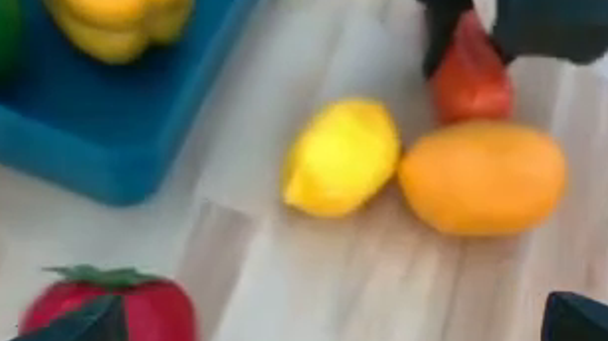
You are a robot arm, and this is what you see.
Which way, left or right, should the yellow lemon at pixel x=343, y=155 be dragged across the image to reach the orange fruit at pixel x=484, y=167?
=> right
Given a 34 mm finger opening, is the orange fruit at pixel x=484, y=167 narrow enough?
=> no
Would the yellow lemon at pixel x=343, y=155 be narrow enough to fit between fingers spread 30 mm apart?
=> no
